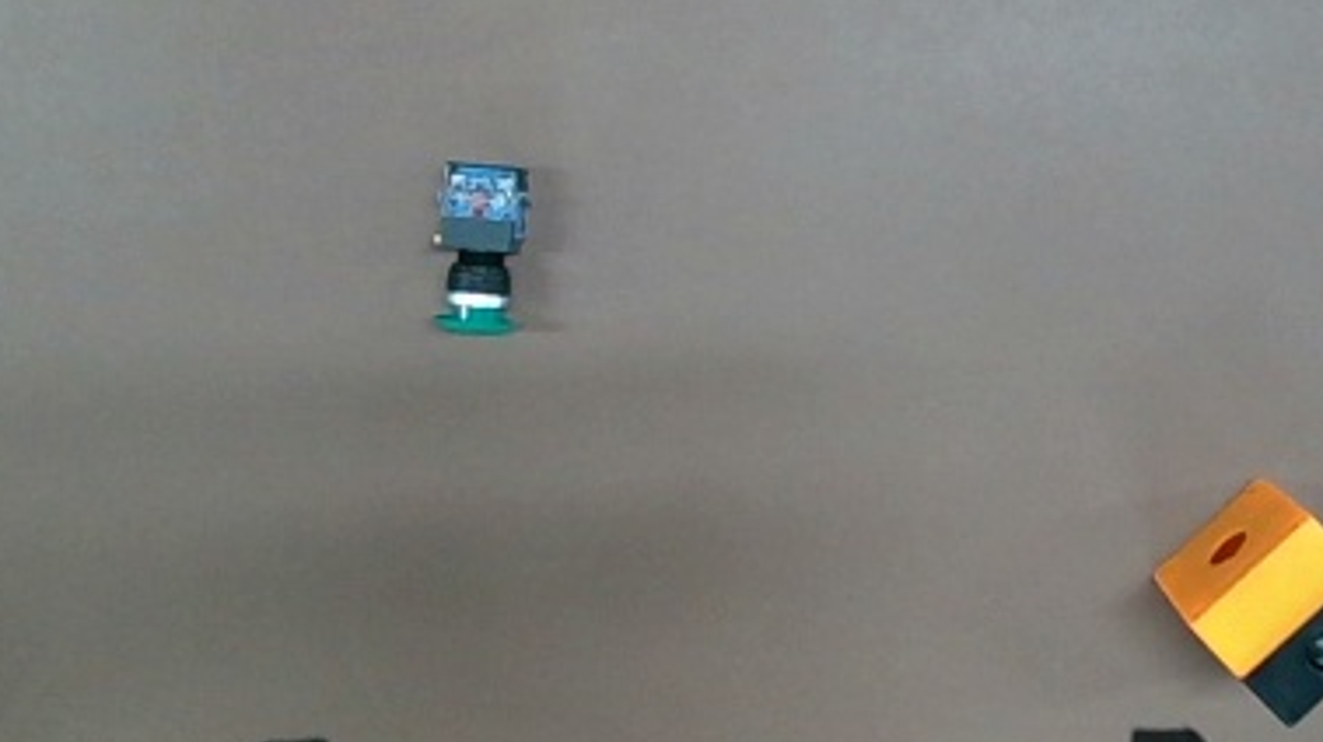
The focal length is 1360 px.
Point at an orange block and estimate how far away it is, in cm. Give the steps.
Position in the image: (1261, 565)
Edge pixels: (1193, 631), (1315, 520)
Size in the image = sqrt((1315 - 1193)**2 + (631 - 520)**2) = 165 px
Real size ~ 7.1 cm
Depth = focal length * real size / size in the image = 1360 * 7.1 / 165 = 58.5 cm
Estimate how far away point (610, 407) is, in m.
0.653
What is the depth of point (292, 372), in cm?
65.4
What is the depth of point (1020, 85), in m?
0.637
